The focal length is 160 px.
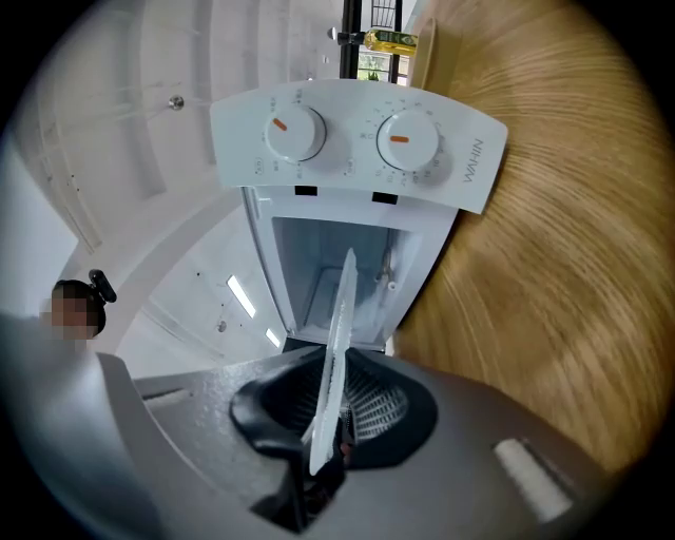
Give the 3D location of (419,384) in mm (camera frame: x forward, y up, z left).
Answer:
(57, -52, -36)

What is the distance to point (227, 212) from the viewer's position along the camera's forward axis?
1.367 meters

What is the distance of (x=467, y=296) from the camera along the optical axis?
0.137 meters

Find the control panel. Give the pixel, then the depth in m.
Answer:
[353,149], 0.096 m

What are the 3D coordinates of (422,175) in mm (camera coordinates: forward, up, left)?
(101, 70, -63)

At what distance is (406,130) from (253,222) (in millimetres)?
184

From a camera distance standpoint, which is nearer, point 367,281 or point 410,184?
point 410,184

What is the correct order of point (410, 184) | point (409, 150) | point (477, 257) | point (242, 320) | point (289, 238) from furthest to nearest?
point (242, 320), point (289, 238), point (477, 257), point (410, 184), point (409, 150)

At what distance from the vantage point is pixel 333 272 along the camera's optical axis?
0.533m

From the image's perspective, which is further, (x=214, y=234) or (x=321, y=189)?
(x=214, y=234)

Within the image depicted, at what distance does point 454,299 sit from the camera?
16.0 centimetres

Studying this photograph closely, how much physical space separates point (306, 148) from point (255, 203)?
106mm

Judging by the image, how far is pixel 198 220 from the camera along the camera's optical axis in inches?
41.48

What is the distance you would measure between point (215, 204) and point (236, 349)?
12.303 ft

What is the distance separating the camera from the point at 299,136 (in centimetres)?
8.4

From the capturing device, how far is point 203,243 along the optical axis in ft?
7.933

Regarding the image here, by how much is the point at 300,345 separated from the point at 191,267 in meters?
3.127

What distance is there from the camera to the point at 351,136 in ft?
0.297
